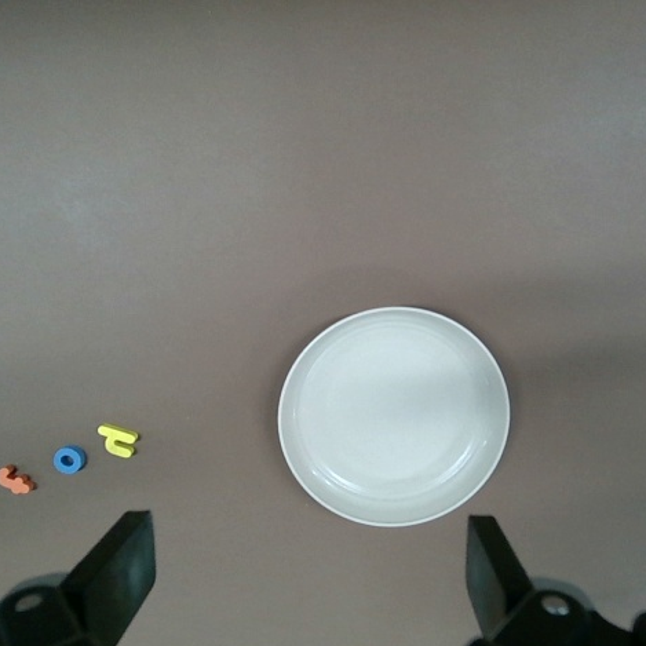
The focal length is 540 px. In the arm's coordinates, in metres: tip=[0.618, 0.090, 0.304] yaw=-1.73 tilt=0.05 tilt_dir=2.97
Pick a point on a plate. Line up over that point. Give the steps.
Plate: pixel (394, 400)
Spot straight below the gripper: (334, 346)
Offset right in the picture ≈ 0.052 m
Offset up in the picture ≈ -0.051 m
Picture right, in the arm's axes = (cos(yaw), sin(yaw)) = (cos(-1.73), sin(-1.73)) = (-0.159, -0.987)
Picture up, in the arm's axes = (-sin(yaw), cos(yaw)) = (0.987, -0.159)
Move = offset right × picture right + offset up × picture up = 0.052 × (-0.159, -0.987) + (-0.051) × (0.987, -0.159) = (-0.059, -0.043) m
Target = tip + move = (0.618, 0.090) + (-0.059, -0.043) = (0.559, 0.047) m
Length of the move = √((-0.059)² + (-0.043)²) = 0.073 m
Already lined up (within 0.02 m)? 0.073 ≥ 0.02, so no
